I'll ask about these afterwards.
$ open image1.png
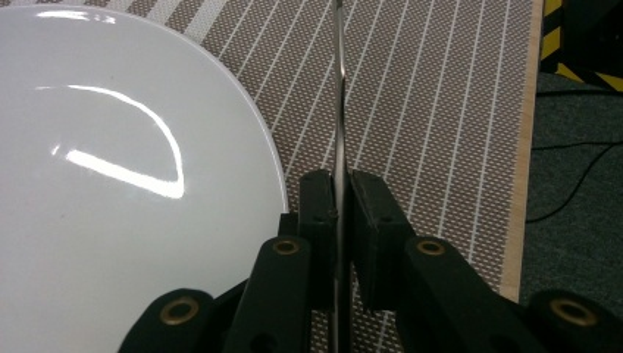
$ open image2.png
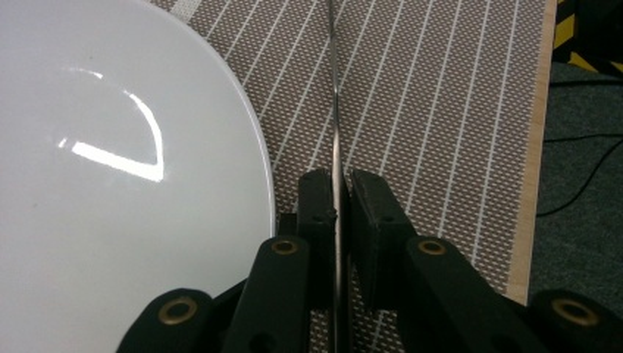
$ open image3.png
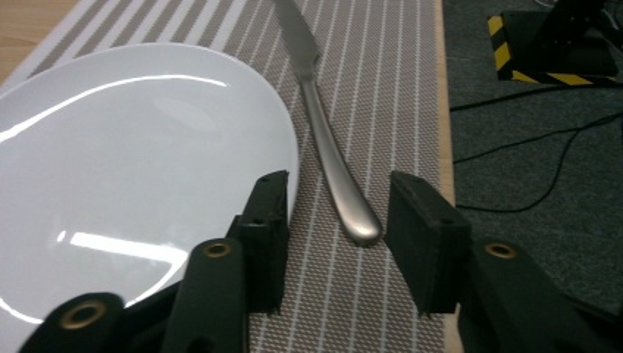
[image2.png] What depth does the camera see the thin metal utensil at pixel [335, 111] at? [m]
0.126 m

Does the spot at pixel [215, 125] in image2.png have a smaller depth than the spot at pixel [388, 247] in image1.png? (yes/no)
no

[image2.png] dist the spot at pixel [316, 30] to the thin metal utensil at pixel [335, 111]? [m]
0.043 m

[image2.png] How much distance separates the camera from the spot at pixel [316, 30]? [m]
0.142 m

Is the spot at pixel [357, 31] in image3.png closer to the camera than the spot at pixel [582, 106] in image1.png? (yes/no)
yes

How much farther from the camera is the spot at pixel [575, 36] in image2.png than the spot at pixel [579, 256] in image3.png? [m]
0.155 m

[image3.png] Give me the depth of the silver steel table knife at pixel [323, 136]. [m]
0.188 m

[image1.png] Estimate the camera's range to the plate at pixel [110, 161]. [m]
0.124 m

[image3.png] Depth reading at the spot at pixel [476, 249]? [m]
0.068 m

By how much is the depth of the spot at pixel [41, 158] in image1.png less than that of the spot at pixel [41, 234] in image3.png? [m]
0.038 m

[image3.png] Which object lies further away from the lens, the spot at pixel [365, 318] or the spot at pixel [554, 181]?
the spot at pixel [554, 181]

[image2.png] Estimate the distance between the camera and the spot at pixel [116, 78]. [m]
0.122 m

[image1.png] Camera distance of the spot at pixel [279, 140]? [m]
0.134 m

